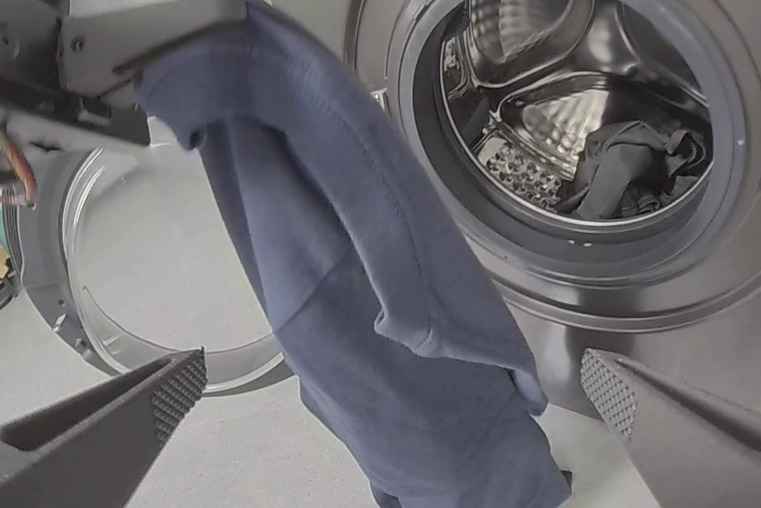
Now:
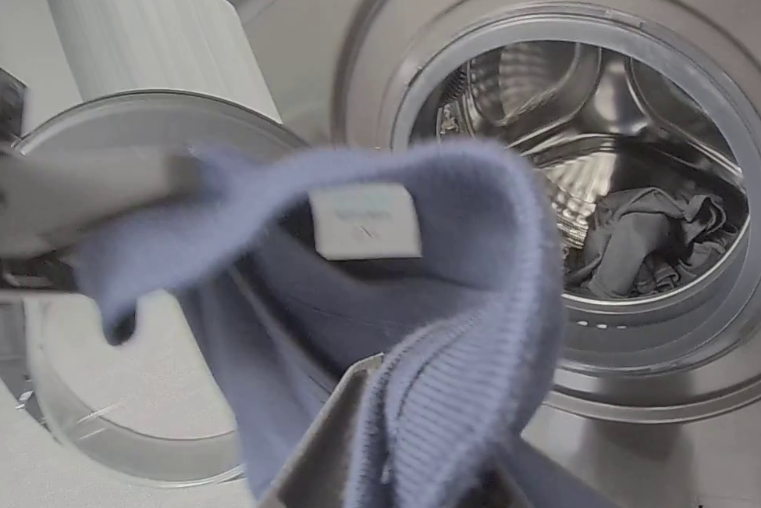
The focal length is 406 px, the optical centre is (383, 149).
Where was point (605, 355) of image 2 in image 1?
[586, 266]
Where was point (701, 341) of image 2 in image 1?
[670, 255]
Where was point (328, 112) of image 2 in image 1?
[342, 44]
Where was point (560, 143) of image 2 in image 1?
[555, 80]
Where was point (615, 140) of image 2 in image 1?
[607, 78]
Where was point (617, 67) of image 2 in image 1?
[610, 12]
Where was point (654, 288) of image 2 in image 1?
[635, 213]
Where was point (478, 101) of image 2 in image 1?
[479, 40]
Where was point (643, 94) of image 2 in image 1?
[633, 38]
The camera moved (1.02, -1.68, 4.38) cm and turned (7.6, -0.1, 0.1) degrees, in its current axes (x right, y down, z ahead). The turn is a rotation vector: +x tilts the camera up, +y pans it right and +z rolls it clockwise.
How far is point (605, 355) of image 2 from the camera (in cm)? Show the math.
Match in image 1: (586, 266)
Lens distortion: too large to triangulate
Depth by eye ≈ 30.9 cm
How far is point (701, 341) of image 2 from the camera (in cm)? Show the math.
Match in image 1: (670, 255)
Lens distortion: too large to triangulate
Depth by eye ≈ 24.0 cm
